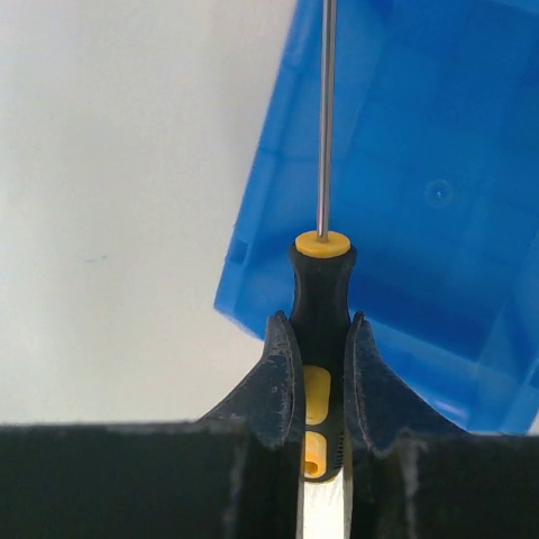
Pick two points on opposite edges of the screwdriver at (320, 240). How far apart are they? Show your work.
Actual span ≈ 1.3 cm
Edge pixels: (295, 240), (349, 241)
Apparent span = sqrt((349 - 295)^2 + (241 - 240)^2) = 54 px
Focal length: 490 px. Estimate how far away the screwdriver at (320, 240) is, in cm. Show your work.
Distance from the camera = focal length * actual span / apparent span = 490 * 1.3 / 54 = 11.8 cm
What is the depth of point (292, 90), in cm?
21.0
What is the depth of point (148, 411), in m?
0.40
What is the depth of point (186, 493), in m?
0.03
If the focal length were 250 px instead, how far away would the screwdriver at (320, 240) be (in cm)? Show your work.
Distance from the camera = focal length * actual span / apparent span = 250 * 1.3 / 54 = 6.0 cm
